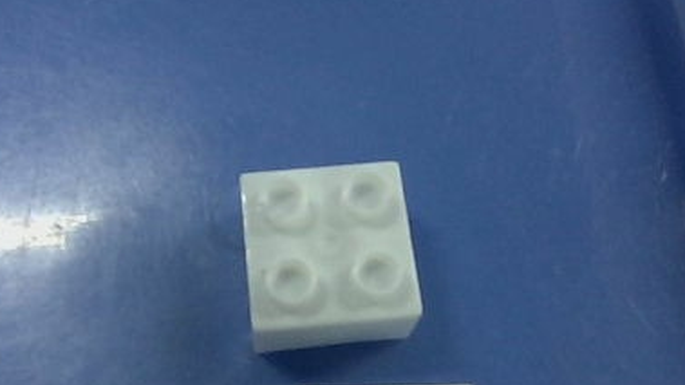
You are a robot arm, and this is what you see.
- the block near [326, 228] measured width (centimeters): 3.1
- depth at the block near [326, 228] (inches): 6.4
